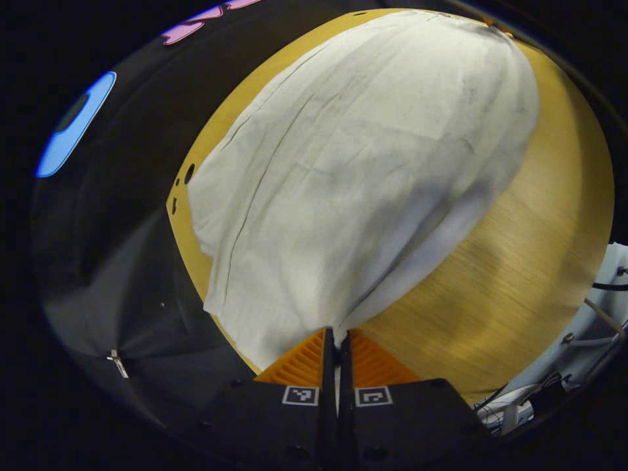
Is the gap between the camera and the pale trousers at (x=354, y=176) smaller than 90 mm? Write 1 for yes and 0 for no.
0

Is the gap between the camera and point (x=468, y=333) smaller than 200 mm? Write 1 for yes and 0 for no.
1

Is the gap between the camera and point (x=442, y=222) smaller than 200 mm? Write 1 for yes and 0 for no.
1

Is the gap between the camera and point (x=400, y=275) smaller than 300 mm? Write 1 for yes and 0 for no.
1

